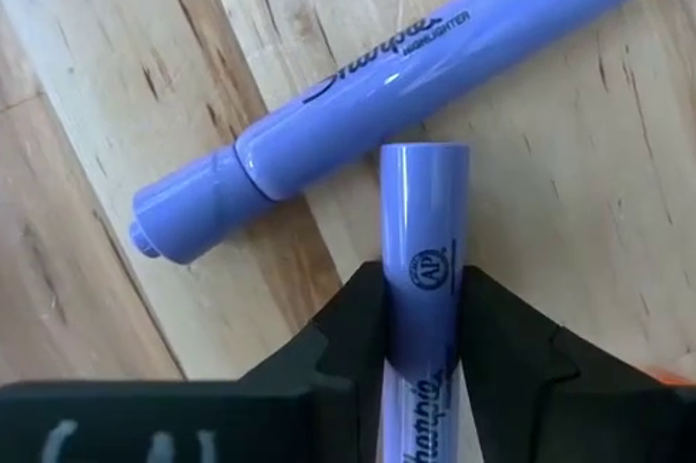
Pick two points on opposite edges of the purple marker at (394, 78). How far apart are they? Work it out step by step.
True size ≈ 1.5 cm
Opposite edges: (376, 47), (420, 120)
Apparent size = √((420 - 376)² + (120 - 47)²) = 85 px
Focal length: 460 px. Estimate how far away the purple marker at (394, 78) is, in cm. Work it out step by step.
Distance from the camera = focal length × true size / apparent size = 460 × 1.5 / 85 = 8.1 cm
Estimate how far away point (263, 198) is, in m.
0.085
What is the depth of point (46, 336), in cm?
9.9
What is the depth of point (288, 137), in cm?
8.0
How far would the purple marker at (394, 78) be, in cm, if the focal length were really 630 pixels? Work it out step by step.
Distance from the camera = focal length × true size / apparent size = 630 × 1.5 / 85 = 11.1 cm
